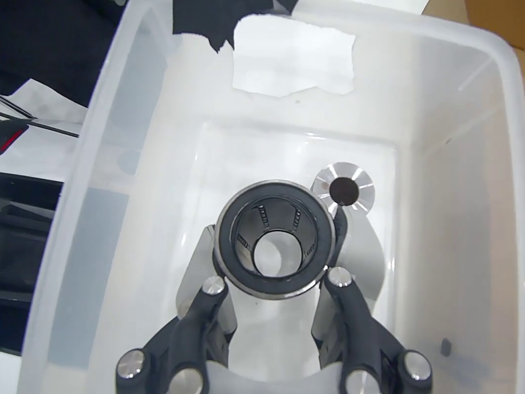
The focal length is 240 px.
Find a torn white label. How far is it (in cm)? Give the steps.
Location: (280, 57)
Opposite edges: (233, 54), (351, 58)
Span in pixels = sqrt((351 - 233)**2 + (58 - 54)**2) = 118 px
Actual span ~ 6.9 cm
Depth = focal length * actual span / span in pixels = 240 * 6.9 / 118 = 14.0 cm
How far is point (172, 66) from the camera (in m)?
0.141
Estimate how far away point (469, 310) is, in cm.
11.2
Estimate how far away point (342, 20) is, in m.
0.111
